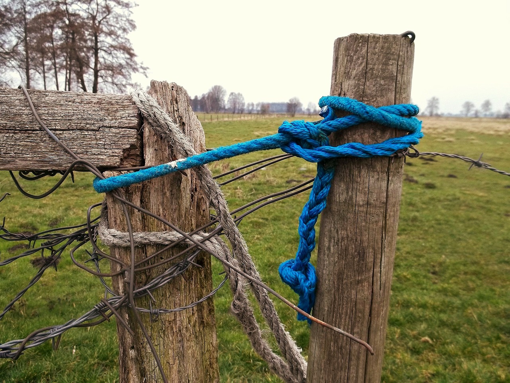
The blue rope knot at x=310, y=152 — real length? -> About 43.0 cm.
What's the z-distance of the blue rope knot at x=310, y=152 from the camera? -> Approximately 52.5 cm.
